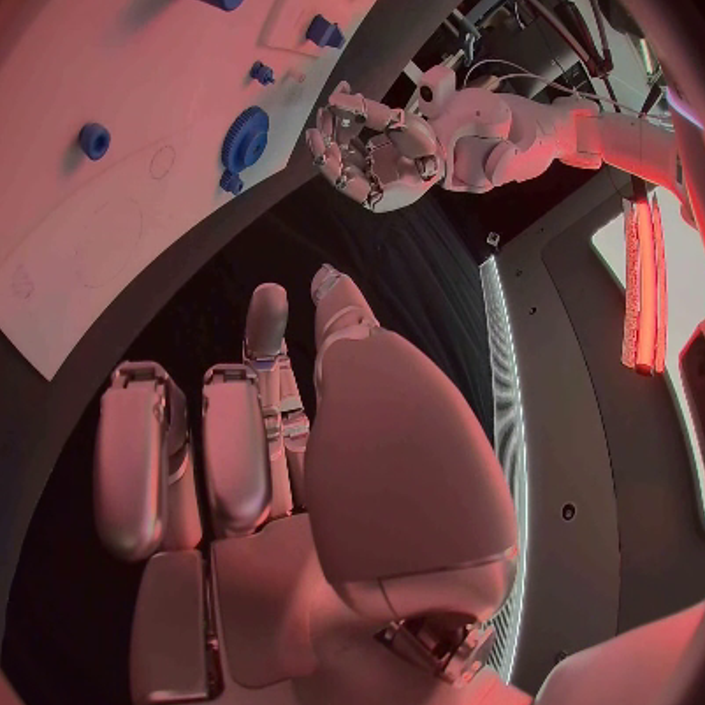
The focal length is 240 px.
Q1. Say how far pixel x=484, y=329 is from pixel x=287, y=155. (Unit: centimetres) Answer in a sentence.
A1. The distance separating pixel x=484, y=329 and pixel x=287, y=155 is roughly 249.4 cm.

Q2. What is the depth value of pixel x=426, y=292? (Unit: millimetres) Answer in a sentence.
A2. From where the picture was taken, pixel x=426, y=292 is about 1472 mm away.

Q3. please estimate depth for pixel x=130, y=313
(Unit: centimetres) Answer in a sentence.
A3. Pixel x=130, y=313 appears at a camera distance of 19.4 cm.

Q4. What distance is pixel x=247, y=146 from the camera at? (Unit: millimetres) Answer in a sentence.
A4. Along the camera's viewing axis, pixel x=247, y=146 is 187 mm out.

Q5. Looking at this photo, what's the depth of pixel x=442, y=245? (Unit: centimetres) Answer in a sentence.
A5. Seen from the camera, pixel x=442, y=245 lies at a depth of 203.9 cm.

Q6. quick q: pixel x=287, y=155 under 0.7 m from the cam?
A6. Yes.

